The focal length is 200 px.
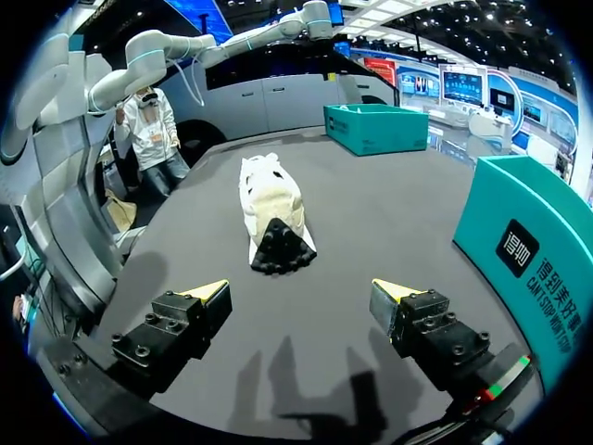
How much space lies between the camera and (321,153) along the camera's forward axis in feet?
2.102

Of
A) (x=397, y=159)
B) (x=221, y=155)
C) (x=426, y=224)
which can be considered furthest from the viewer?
(x=221, y=155)

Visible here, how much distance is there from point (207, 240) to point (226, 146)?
782 millimetres

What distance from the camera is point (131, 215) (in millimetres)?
1328

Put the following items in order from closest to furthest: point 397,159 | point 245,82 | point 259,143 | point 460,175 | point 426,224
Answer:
point 426,224, point 460,175, point 397,159, point 259,143, point 245,82

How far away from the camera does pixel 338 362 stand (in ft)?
0.478

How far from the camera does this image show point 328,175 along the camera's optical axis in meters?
0.487

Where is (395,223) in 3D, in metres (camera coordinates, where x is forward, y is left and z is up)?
(0.302, -0.158, -0.017)

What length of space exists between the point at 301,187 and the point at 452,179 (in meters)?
0.410

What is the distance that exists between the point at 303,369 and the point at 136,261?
369 mm

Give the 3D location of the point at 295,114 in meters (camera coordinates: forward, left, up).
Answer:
(2.471, 0.077, 1.366)

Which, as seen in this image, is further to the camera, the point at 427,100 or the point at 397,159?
the point at 427,100

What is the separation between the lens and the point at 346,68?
227.5 centimetres

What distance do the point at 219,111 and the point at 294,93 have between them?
1045 mm

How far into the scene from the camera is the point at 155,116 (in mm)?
1117

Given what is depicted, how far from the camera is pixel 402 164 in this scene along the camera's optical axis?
1.654ft

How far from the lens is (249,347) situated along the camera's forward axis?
0.168 meters

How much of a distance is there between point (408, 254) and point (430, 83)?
6691 mm

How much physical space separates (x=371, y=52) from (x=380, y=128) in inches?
211.57

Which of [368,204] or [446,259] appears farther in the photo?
[368,204]

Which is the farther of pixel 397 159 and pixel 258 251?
pixel 397 159

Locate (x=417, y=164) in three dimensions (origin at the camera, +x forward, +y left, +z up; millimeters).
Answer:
(496, -345, 145)

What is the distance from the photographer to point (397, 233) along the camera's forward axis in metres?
0.284
